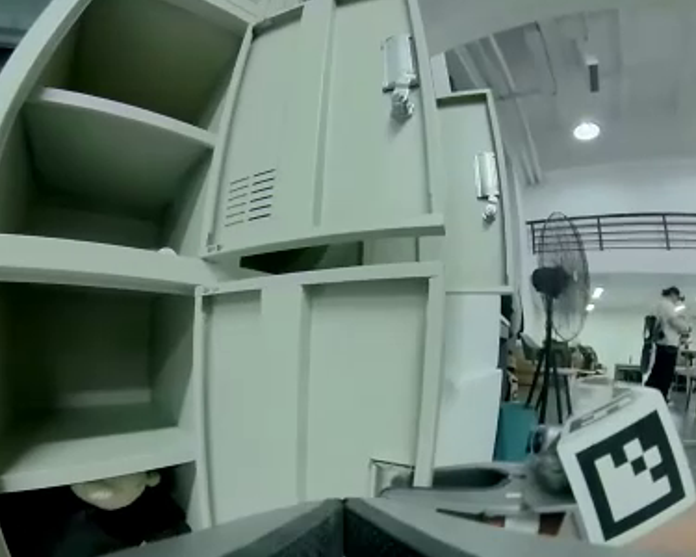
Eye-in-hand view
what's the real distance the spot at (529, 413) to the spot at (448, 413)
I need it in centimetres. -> Around 85.0 centimetres.
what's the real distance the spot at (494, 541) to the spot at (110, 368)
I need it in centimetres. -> Around 70.1 centimetres.
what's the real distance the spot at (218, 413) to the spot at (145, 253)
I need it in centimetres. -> Around 19.1 centimetres.
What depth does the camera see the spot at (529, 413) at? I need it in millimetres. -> The camera is 1144 millimetres from the spot at (529, 413).
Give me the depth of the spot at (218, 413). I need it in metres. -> Estimated at 0.273 metres.
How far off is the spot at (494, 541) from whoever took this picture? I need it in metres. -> Somewhere near 0.049 metres.
